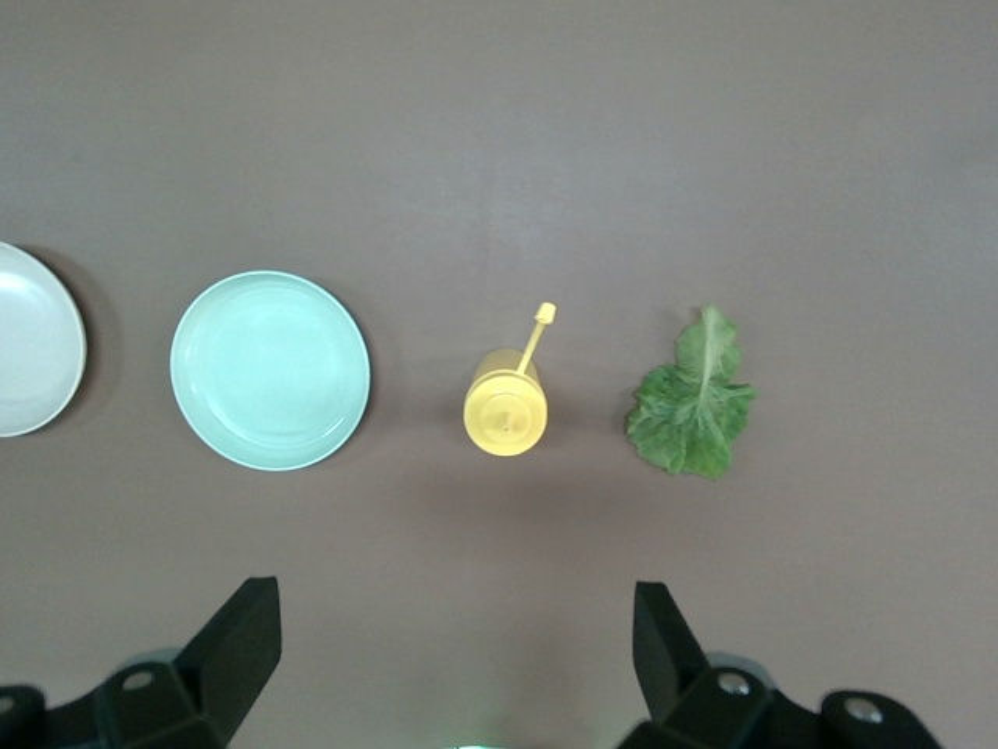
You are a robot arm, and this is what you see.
**If you cropped inward from the right edge of this photo, which would be cut off first, the lettuce leaf or the yellow squeeze bottle near (504, 401)?**
the lettuce leaf

**When the yellow squeeze bottle near (504, 401) and the lettuce leaf are slid together sideways, which edge of the lettuce leaf makes contact, left or right?**
left

**If the mint-green plate near (268, 354) were pushed sideways toward the image's middle, would it go left or right?**
right

